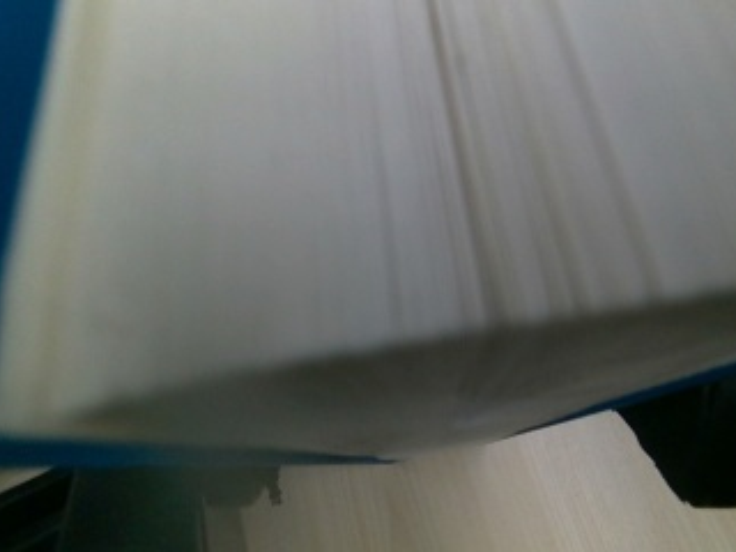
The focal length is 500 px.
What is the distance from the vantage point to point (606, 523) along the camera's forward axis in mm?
223

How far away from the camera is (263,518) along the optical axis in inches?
9.45

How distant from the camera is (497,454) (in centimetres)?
24.0

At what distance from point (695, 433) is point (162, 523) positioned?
0.071 metres

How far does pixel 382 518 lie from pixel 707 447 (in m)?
0.193

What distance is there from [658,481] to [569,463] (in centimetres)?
4.3

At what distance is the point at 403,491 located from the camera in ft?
0.782

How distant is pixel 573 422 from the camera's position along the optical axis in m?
0.241

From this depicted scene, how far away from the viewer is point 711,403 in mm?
68

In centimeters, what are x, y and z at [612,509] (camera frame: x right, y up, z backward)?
(11.5, -11.0, -22.5)

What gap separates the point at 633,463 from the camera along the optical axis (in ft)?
0.757

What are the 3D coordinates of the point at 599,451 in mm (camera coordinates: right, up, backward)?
(113, -86, -235)

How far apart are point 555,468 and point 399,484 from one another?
76 millimetres

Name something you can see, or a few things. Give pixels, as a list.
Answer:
- pages (385, 208)

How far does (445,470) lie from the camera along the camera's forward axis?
240mm
